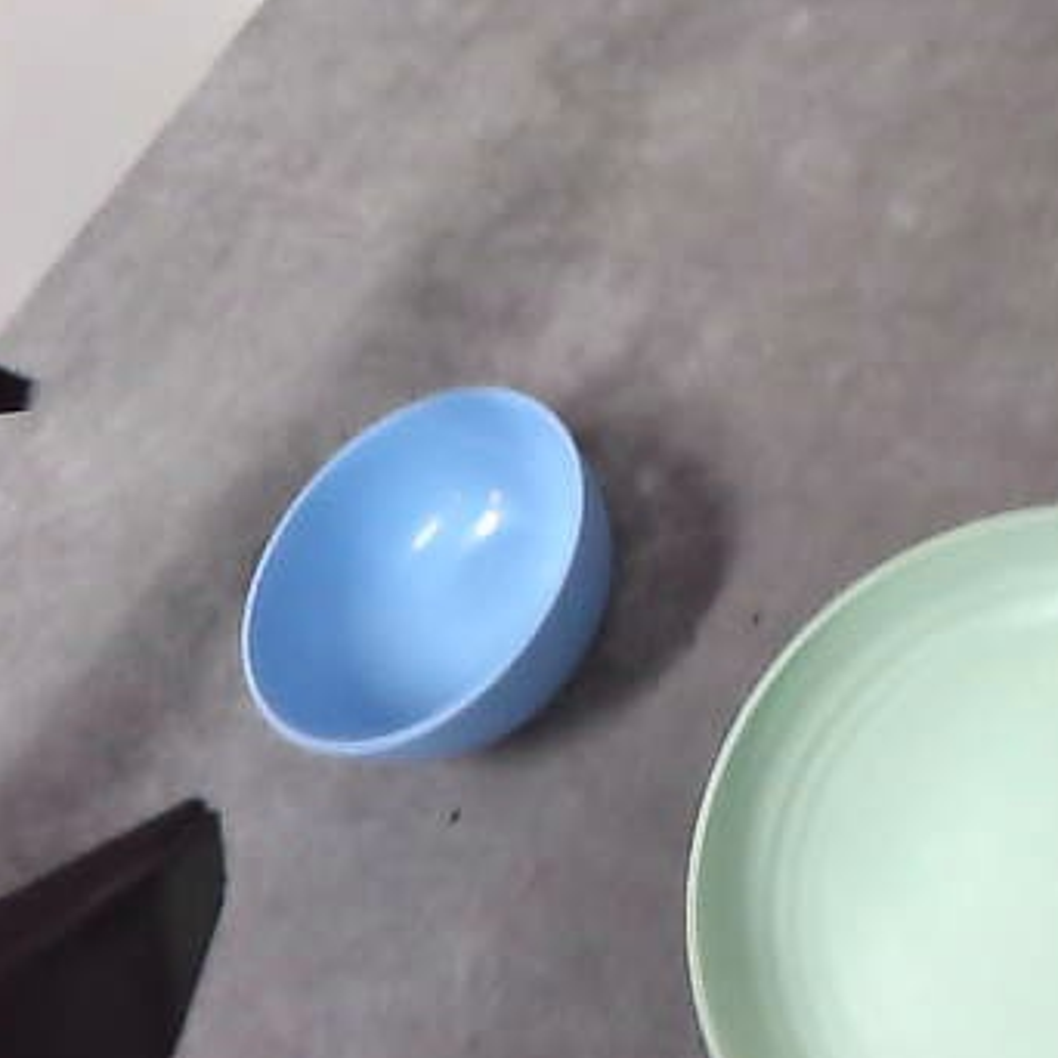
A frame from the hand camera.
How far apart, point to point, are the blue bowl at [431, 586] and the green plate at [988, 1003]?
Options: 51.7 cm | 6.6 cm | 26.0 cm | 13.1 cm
26.0 cm
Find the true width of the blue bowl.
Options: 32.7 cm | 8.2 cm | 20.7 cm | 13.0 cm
13.0 cm
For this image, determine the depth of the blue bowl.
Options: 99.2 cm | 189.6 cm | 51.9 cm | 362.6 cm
51.9 cm
